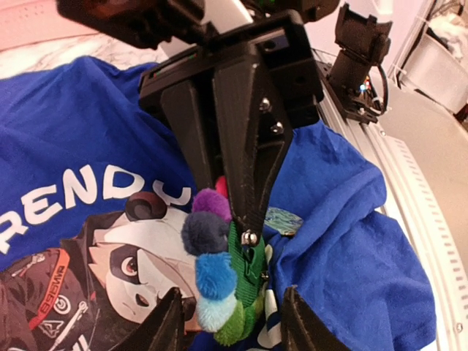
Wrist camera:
By the rule that equal-sized things look smaller with distance, which of two equal-sized objects at these positions would seem smallest, the metal pin at 250,237 or the small round disc at 283,221? The small round disc.
Which would a tape measure from the camera show a smaller reading for, the small round disc at 283,221 or the metal pin at 250,237? The metal pin.
If the photo were mistakenly rotated 180 degrees and then flipped left-to-right, which side of centre would the bunched blue cloth at 352,248 be on, right or left? Right.
